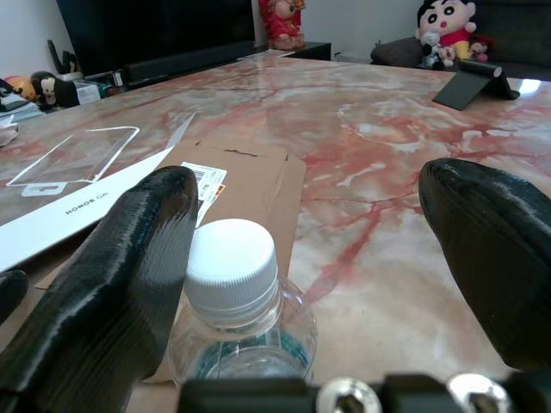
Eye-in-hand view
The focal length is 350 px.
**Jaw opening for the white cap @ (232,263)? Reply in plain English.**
2.5cm wide.

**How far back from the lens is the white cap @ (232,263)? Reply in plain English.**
It's 9.2cm away.

